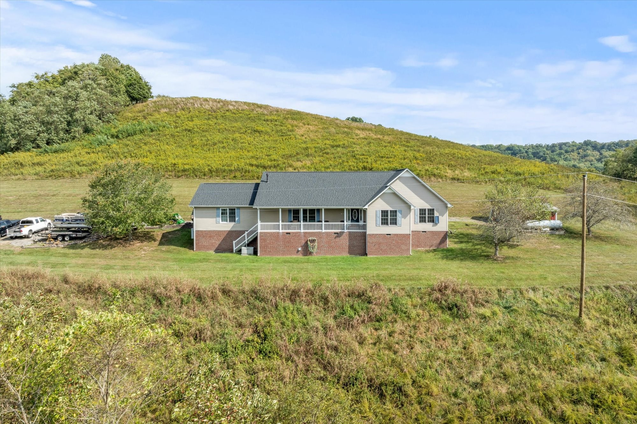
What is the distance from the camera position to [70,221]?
1291 inches

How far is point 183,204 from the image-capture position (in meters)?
41.2

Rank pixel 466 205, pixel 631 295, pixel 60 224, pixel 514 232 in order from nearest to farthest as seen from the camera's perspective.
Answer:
pixel 631 295 → pixel 514 232 → pixel 60 224 → pixel 466 205

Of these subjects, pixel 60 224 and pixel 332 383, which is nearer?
pixel 332 383

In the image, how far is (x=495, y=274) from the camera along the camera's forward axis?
77.3 feet

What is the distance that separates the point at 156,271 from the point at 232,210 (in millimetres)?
7707

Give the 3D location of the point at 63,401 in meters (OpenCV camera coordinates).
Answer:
(-6.02, 4.49, 9.32)

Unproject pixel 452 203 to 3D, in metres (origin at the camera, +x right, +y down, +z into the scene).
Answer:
(14.43, -0.92, 42.34)

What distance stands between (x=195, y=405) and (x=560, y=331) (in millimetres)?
17346

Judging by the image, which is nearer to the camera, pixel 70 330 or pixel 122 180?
pixel 70 330

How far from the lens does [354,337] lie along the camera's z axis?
63.4ft

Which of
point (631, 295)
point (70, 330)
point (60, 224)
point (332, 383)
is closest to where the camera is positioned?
point (70, 330)

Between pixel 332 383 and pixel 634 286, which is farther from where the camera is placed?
pixel 634 286

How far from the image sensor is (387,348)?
61.6 ft

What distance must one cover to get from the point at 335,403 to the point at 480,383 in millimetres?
6374

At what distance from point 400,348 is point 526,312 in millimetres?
7023

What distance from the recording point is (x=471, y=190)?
4766 cm

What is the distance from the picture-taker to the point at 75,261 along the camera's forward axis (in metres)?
26.2

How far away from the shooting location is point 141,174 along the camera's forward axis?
31203 millimetres

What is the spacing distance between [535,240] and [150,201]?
3002cm

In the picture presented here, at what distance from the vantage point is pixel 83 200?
29.8m

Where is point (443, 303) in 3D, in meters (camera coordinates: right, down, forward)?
(6.60, 4.83, 20.81)

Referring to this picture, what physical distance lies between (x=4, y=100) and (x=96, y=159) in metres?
31.3
